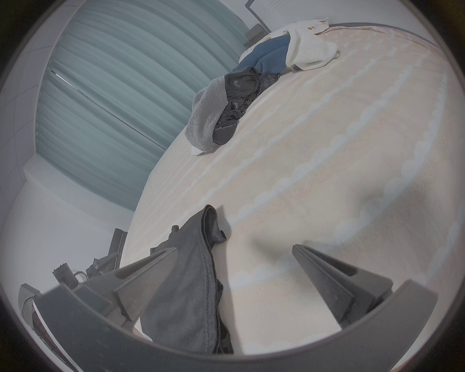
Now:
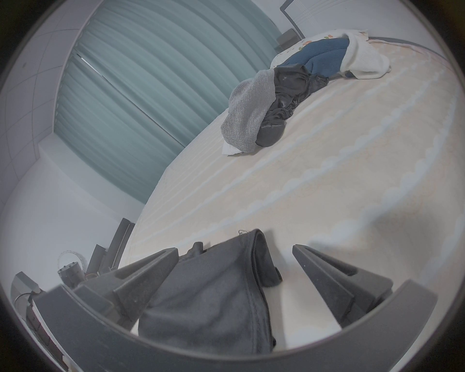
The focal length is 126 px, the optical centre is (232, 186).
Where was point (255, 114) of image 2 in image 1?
[209, 119]
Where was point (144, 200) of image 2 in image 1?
[133, 208]
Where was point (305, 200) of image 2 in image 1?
[240, 182]
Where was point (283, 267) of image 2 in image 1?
[227, 230]
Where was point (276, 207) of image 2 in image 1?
[223, 190]
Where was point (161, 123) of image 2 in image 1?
[140, 129]
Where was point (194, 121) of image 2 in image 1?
[172, 124]
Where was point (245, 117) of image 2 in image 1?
[201, 123]
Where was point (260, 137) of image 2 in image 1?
[215, 138]
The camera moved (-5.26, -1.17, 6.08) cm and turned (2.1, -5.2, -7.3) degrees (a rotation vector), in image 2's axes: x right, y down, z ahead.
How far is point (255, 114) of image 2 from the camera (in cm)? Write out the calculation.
Same point in image 1: (209, 119)
Lens distortion: too large to triangulate
Estimated depth ≈ 22.0 cm
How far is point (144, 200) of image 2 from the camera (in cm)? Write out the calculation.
Same point in image 1: (133, 208)
Lens distortion: too large to triangulate
Estimated depth ≈ 216.4 cm
